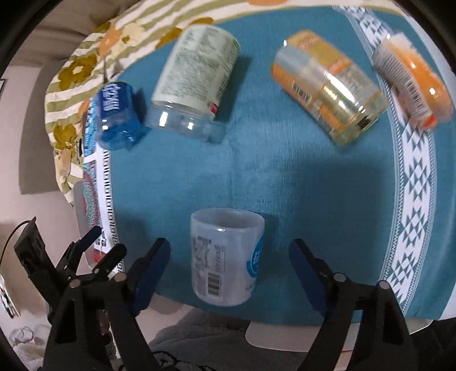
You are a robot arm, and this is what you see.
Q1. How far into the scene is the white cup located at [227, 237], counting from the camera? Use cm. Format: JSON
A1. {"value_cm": 11.5}

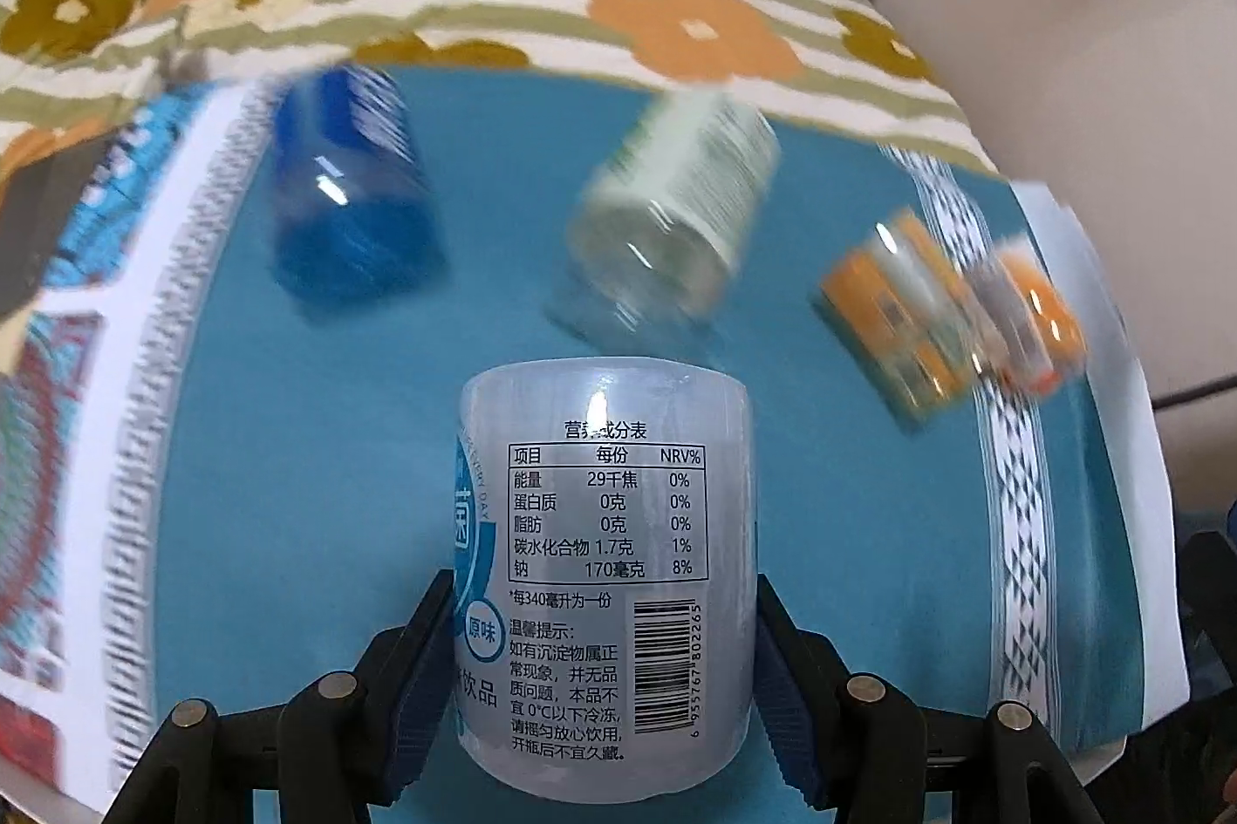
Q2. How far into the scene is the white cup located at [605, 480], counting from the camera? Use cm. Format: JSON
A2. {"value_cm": 8.0}

